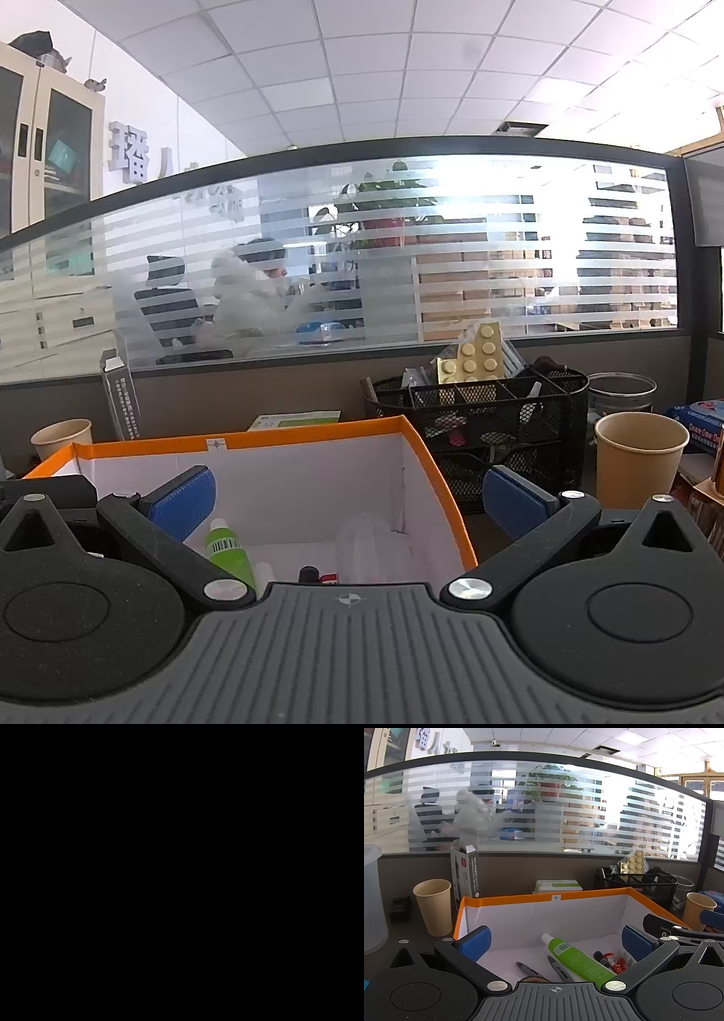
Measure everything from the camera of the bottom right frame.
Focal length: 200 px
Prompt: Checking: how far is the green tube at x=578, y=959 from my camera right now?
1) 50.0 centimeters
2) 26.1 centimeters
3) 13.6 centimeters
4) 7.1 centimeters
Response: 2) 26.1 centimeters

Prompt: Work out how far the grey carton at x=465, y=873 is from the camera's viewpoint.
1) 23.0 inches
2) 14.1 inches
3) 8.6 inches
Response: 2) 14.1 inches

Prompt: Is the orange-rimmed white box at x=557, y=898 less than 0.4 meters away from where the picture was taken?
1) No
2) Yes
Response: 2) Yes

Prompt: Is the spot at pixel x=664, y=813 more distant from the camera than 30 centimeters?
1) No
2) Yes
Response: 2) Yes

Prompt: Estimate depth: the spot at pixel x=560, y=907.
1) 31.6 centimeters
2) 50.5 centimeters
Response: 1) 31.6 centimeters

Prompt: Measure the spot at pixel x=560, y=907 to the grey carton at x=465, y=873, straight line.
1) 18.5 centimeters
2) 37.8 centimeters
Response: 1) 18.5 centimeters

